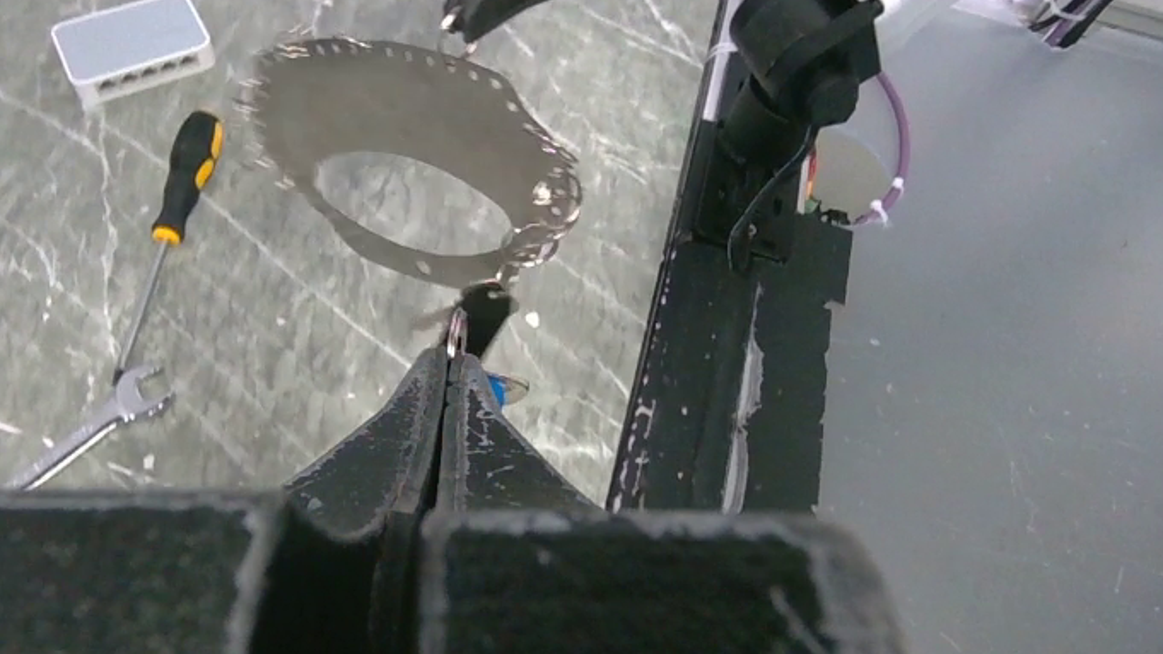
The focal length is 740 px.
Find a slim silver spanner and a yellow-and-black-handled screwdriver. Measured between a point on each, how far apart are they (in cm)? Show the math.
Slim silver spanner: pixel (125, 407), depth ≈ 42.7 cm
Yellow-and-black-handled screwdriver: pixel (195, 151), depth ≈ 49.8 cm
Difference across the image ≈ 16.2 cm
Depth difference = 49.8 - 42.7 = 7.1 cm
Distance = sqrt(difference across the image^2 + depth difference^2) = sqrt(16.2^2 + 7.1^2) = 17.7 cm
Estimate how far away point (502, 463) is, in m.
0.089
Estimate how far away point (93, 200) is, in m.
0.501
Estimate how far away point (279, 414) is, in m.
0.436
